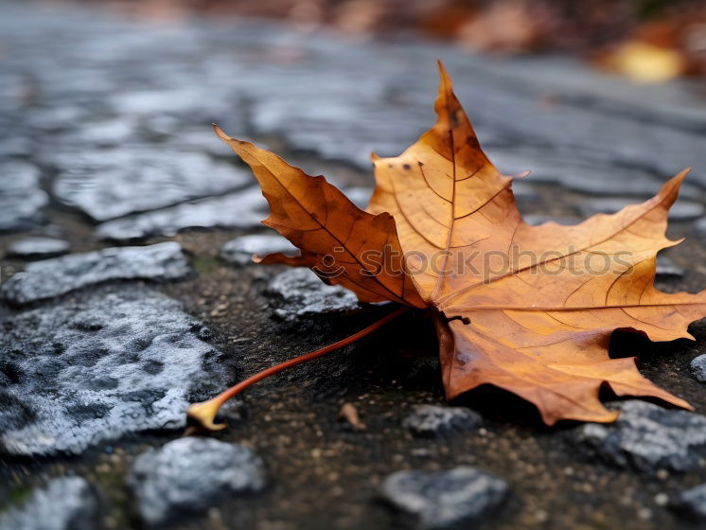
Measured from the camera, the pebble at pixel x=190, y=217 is 12.8 inches away.
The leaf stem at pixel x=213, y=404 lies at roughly 7.8 inches from the camera.
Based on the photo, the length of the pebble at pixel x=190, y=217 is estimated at 2.2 inches.
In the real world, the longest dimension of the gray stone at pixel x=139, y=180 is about 2.8 inches.
